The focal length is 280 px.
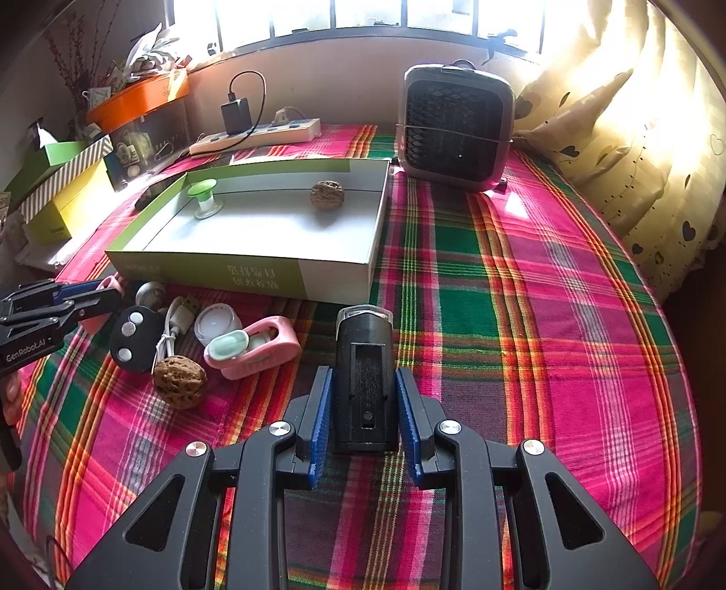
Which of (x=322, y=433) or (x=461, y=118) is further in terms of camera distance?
(x=461, y=118)

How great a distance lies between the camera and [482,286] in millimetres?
179

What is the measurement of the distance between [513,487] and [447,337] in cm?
10.1

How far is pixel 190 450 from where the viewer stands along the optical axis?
0.207 ft

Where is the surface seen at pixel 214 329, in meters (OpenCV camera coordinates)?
(-0.081, 0.014, 0.140)

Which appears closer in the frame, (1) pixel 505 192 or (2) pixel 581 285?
(2) pixel 581 285

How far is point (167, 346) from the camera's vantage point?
0.465ft

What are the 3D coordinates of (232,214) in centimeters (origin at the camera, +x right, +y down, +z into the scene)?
(-12.7, -8.9, 24.7)

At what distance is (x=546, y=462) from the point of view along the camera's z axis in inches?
2.22

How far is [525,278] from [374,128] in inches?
16.47

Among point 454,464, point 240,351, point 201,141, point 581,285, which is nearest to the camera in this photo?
point 454,464

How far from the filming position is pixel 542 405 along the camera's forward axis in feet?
0.40

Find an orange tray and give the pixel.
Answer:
(135, 103)

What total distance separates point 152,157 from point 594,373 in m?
0.80

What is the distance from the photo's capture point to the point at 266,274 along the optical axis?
15.9cm

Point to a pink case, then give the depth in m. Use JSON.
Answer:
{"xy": [255, 346], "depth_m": 0.133}

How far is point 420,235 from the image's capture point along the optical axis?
217mm

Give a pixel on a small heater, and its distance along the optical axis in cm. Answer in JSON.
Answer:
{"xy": [456, 127], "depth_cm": 21.8}

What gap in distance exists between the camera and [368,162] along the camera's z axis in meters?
0.24

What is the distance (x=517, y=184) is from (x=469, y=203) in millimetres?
120
